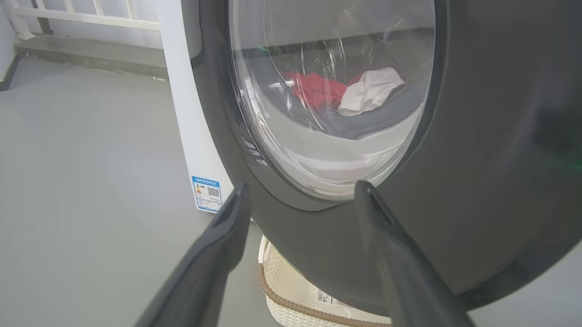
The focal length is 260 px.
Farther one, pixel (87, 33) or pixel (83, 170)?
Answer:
pixel (87, 33)
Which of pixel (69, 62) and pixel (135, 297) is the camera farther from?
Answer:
pixel (69, 62)
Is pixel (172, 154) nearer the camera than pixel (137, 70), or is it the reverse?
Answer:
pixel (172, 154)
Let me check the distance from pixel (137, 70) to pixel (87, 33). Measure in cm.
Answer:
39.6
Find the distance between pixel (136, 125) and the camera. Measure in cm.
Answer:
102.1
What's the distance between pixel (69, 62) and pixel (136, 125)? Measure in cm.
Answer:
69.9
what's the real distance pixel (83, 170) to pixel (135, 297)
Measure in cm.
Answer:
49.9
